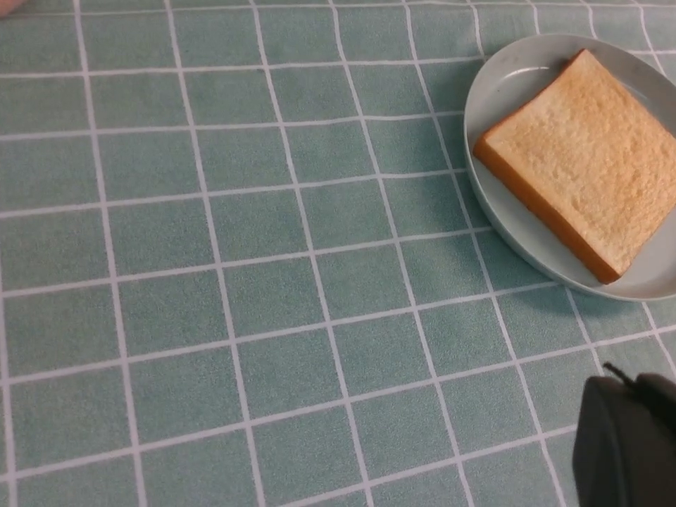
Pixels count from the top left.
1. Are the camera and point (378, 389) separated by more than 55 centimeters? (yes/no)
no
